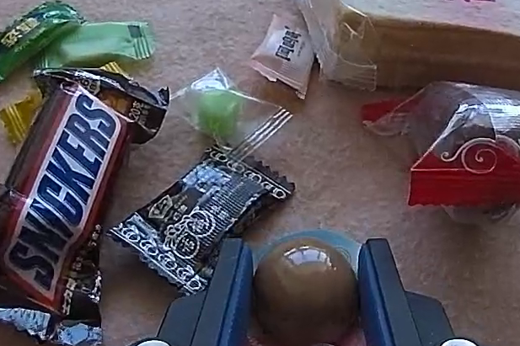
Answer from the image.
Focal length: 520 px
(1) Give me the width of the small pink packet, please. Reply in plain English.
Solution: 2 cm wide.
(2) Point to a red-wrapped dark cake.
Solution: 501,152
